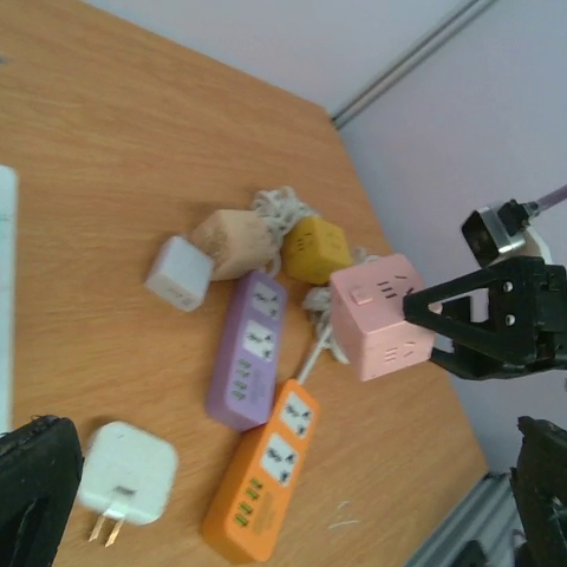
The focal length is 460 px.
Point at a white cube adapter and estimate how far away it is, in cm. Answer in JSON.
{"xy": [130, 463], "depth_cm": 31.8}
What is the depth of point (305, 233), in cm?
55.6
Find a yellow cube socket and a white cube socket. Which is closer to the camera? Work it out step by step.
Yellow cube socket: at (315, 248), depth ≈ 53.9 cm
White cube socket: at (182, 268), depth ≈ 41.7 cm
Compare the depths: 41.7 < 53.9
Closer: white cube socket
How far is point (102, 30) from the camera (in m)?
0.526
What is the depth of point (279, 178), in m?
0.656
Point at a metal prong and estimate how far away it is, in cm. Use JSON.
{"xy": [117, 528], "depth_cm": 30.4}
